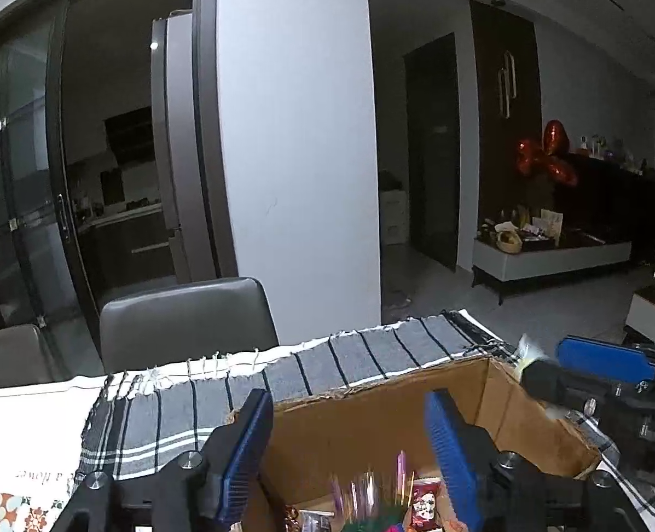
> Check whether the surface at [373, 102] lies at a greater depth than the surface at [177, 451]. True or false?
True
> ok so the surface at [141, 314] and the surface at [160, 72], which one is further away from the camera in this shot
surface at [160, 72]
> Let me know the depth of the surface at [138, 130]. Report lengths in centimetres. Just the number.
284.4
> Figure out whether the surface at [352, 508] or the surface at [332, 144] is nearer the camera.
surface at [352, 508]
> how far apart the surface at [373, 102] and the surface at [332, 144]
Report lengths in centimetres. Just the number.
24.1
